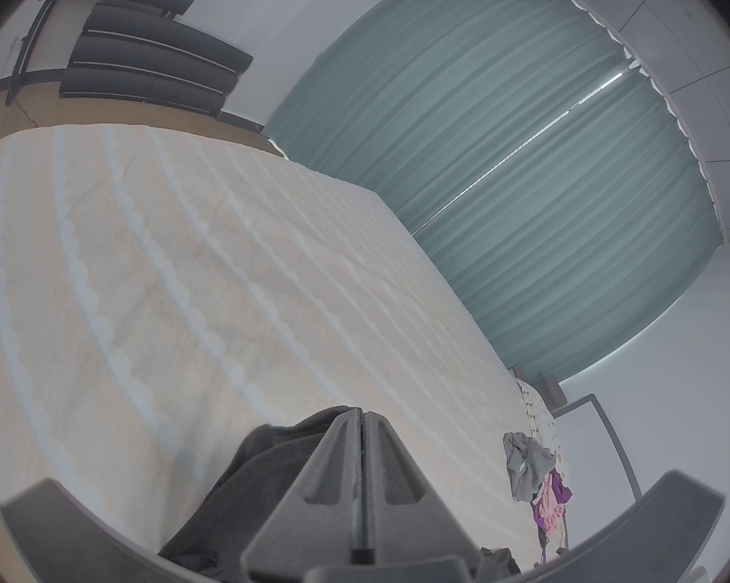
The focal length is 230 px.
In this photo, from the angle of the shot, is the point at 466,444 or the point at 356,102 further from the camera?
the point at 356,102

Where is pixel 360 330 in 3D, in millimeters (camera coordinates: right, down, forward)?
(-8, 63, 360)

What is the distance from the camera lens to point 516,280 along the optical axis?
1.405 meters

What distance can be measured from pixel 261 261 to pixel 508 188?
1.580m

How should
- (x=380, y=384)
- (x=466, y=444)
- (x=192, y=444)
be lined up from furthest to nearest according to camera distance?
(x=466, y=444), (x=380, y=384), (x=192, y=444)

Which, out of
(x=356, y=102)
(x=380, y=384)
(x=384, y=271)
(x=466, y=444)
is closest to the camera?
(x=380, y=384)

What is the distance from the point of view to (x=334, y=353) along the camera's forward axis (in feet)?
0.948

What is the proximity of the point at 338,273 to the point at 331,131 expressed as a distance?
1.689m

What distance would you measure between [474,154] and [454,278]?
2.835 ft

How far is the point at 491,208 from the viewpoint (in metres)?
1.338

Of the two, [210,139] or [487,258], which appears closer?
[210,139]

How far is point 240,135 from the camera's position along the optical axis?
4.771 feet

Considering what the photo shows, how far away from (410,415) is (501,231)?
4.779 feet

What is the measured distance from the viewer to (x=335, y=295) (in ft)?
1.199

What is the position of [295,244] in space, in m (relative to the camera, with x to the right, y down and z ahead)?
(-0.116, -0.078, 0.367)

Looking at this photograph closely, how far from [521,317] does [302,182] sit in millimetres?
1667

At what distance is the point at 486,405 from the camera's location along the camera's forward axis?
0.601m

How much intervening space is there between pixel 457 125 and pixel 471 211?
600 millimetres

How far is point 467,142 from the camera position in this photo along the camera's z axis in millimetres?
1269

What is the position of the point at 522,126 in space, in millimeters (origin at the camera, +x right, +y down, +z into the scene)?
(1018, -1084, 1091)

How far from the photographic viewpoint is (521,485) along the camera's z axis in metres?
0.402

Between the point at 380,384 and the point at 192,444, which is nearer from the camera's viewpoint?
the point at 192,444

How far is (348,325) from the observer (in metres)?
0.346
